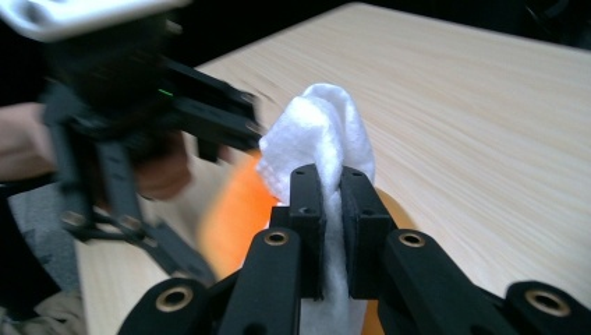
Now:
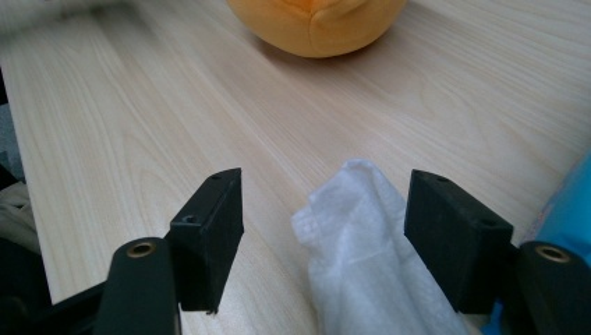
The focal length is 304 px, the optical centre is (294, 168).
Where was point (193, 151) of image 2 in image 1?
hidden
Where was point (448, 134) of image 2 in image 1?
hidden
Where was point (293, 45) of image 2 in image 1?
hidden
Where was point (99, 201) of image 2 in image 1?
out of view
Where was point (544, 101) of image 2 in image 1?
[555, 259]
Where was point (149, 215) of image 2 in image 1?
out of view
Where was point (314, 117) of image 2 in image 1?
hidden
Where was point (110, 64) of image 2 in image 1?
hidden
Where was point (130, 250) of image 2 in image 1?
on the gripper
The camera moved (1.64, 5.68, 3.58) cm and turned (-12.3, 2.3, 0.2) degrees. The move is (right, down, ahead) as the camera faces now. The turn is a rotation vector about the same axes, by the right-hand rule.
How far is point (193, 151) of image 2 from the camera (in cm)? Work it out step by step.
Same point in image 1: hidden, so can't triangulate
Estimated depth ~ 19.7 cm
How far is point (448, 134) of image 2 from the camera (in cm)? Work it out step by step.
Same point in image 1: hidden, so can't triangulate
Estimated depth ~ 17.8 cm
